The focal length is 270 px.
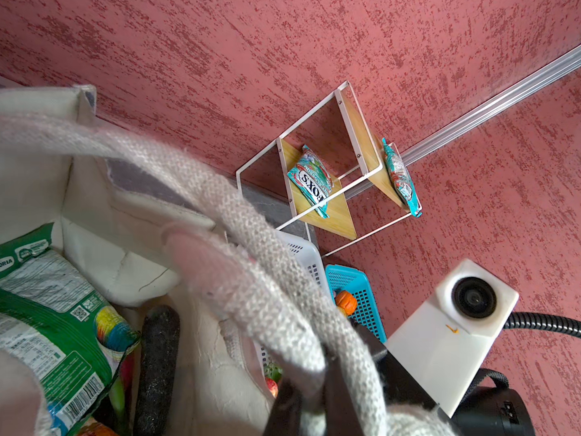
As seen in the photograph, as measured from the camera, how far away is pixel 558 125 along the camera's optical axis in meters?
0.637

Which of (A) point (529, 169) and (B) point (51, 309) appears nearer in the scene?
(B) point (51, 309)

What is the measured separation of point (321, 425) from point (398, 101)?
695 mm

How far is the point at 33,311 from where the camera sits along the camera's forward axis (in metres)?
0.201

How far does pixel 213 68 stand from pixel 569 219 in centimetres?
83.6

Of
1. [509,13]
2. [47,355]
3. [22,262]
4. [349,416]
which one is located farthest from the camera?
[509,13]

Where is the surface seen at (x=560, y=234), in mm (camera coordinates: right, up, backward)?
(645, -37, -599)

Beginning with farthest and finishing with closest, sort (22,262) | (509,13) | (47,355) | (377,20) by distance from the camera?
(509,13) → (377,20) → (22,262) → (47,355)

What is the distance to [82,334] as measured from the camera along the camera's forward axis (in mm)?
212

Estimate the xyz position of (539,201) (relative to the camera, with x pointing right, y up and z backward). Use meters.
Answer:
(0.626, 0.038, -0.634)

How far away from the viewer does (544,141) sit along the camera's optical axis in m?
0.649

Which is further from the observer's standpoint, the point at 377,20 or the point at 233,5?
the point at 377,20

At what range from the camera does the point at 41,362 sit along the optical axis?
7.30 inches

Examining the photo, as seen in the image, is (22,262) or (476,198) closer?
(22,262)

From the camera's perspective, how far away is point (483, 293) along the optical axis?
0.145 m

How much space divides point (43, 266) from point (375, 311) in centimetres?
78.8

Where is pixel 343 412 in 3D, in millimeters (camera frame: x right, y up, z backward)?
(13, -45, -67)

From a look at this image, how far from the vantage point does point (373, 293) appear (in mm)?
858

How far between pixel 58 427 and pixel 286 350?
0.622ft

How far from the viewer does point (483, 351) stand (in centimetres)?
13.6

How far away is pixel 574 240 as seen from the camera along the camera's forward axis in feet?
1.909

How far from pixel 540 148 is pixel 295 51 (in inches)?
26.25

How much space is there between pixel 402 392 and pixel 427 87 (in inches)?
26.26
